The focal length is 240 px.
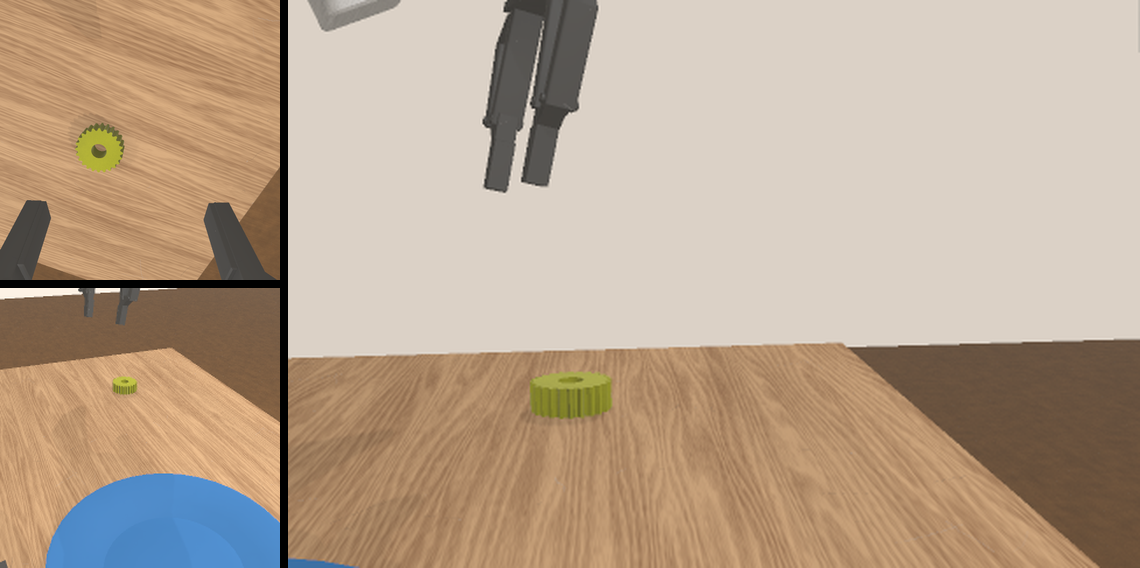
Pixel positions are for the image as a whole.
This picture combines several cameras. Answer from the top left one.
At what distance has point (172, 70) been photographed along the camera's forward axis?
192 millimetres

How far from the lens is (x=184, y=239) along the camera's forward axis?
0.838 ft

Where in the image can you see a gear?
(96, 155)

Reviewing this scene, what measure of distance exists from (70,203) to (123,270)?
10.5cm

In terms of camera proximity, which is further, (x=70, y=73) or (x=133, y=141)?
(x=133, y=141)

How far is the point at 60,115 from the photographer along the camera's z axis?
20.8cm

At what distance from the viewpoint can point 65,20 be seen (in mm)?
179

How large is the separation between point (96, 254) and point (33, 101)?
0.183 metres

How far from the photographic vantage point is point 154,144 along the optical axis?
0.216 meters

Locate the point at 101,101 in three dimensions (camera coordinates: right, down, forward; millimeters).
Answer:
(-33, -33, 202)

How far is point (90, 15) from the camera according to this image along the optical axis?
0.178 meters

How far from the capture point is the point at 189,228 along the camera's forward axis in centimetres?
25.0

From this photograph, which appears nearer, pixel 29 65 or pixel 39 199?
pixel 29 65

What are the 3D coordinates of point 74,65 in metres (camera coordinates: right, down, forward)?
(-0.054, -0.062, 0.192)

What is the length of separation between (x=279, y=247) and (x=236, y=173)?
4.821ft

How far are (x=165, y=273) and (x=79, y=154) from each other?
177mm

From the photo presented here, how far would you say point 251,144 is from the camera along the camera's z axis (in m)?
0.213

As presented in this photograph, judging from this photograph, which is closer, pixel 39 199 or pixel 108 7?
pixel 108 7
